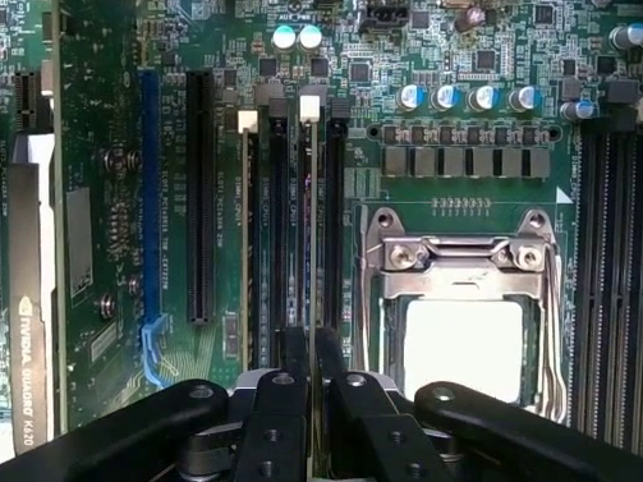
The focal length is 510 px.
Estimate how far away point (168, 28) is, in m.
0.184
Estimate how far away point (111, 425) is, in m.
0.087
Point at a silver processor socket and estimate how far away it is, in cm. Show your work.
Location: (463, 325)
Edges: (361, 313), (560, 315)
Span in pixels = √((560 − 361)² + (315 − 313)²) = 199 px
Physical span ≈ 7.3 cm
Distance = focal length × physical span ÷ span in pixels = 510 × 7.3 ÷ 199 = 18.7 cm
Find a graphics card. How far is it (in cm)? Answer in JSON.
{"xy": [28, 298], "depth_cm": 11.8}
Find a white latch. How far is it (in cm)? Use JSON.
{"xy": [248, 120], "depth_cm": 16.5}
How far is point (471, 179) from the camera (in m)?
0.184
